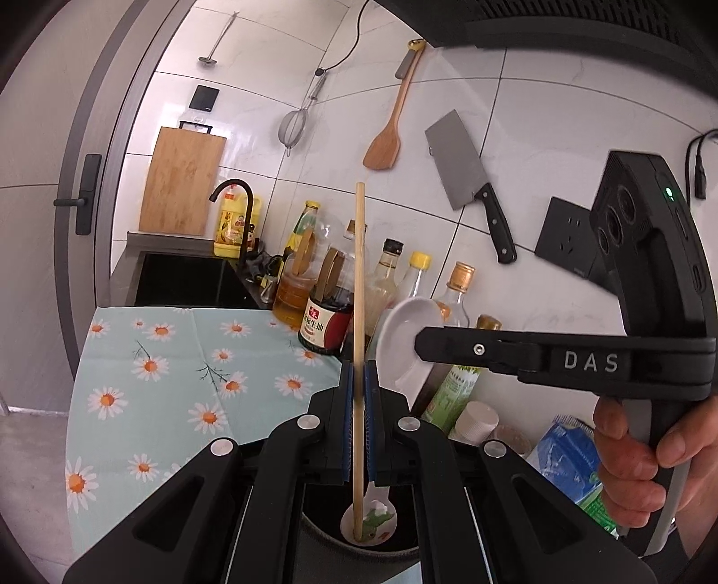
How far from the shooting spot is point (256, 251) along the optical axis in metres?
0.906

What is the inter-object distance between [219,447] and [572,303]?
1.285 feet

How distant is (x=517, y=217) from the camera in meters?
0.346

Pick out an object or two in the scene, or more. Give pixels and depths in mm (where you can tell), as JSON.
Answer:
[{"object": "spoon", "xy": [370, 521]}, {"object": "single chopstick", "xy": [359, 314], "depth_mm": 141}]

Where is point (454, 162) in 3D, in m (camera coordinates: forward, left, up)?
(0.410, -0.158, 0.233)

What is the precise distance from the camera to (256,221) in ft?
3.058

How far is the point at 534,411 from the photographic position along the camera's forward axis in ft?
1.039

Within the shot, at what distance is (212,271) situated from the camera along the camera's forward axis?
0.884 m

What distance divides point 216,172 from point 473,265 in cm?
87.6

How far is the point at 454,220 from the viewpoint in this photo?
429 millimetres

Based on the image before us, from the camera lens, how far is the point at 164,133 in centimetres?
61.2

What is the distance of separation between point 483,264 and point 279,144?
89.0cm

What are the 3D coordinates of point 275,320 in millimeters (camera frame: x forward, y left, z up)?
(607, 193, -46)

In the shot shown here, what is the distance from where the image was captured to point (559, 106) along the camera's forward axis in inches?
10.39

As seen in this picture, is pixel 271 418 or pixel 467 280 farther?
pixel 467 280

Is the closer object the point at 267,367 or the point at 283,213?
the point at 267,367

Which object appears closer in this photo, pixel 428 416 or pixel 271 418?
pixel 271 418

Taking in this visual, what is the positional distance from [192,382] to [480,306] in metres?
0.442
